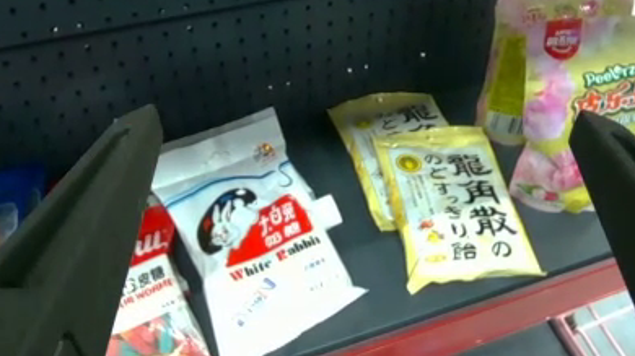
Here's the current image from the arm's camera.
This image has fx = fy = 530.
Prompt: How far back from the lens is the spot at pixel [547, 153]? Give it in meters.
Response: Around 0.520m

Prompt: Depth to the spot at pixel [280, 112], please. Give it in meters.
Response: Around 0.642m

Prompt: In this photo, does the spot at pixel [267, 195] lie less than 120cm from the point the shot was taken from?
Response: Yes

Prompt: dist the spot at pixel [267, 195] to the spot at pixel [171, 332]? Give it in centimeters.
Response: Around 14.9cm

